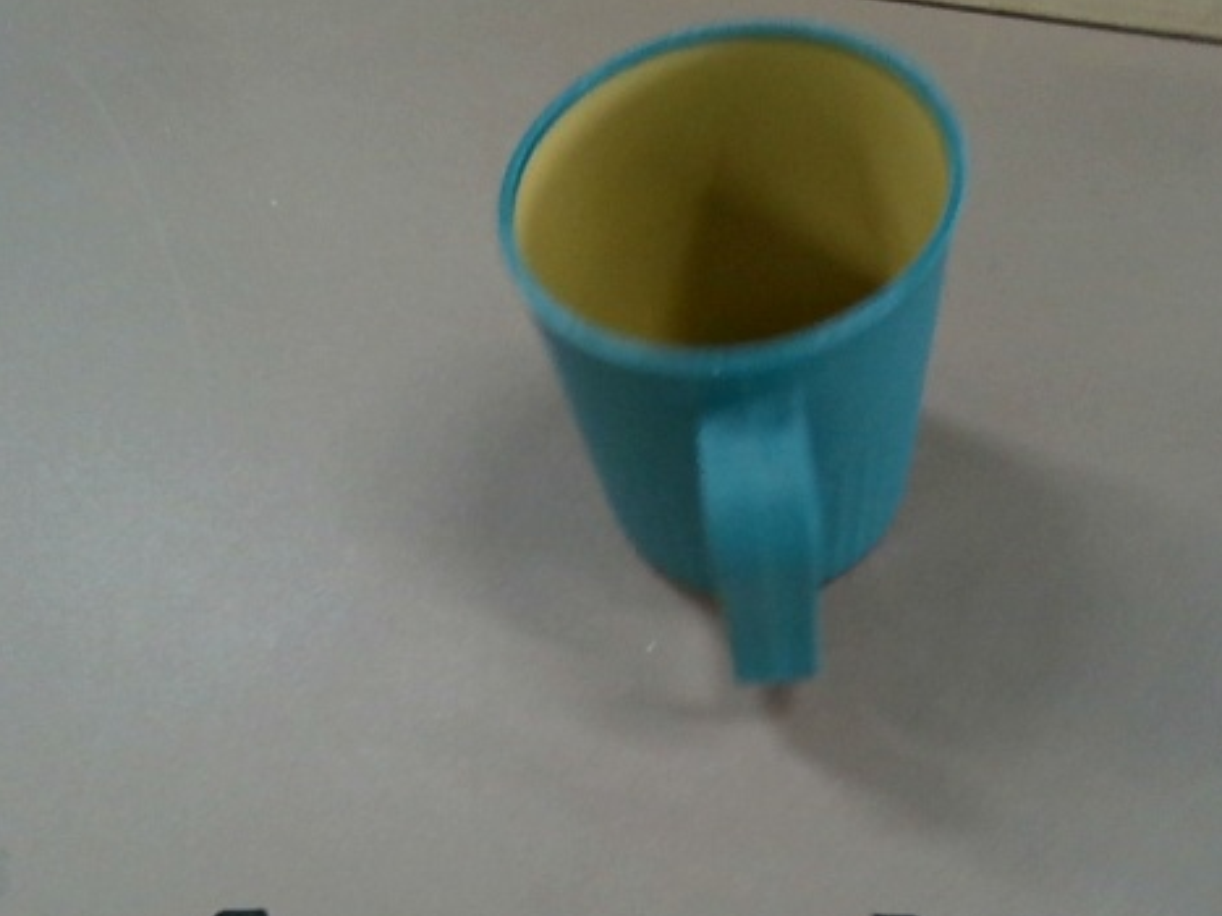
The real-world width of the small handle is close to 1.8 centimeters.
The small handle seen at (762, 511) and the cup seen at (726, 213) are 9.3 centimeters apart.
Of the two, the small handle and the cup, the one nearest the camera is the small handle.
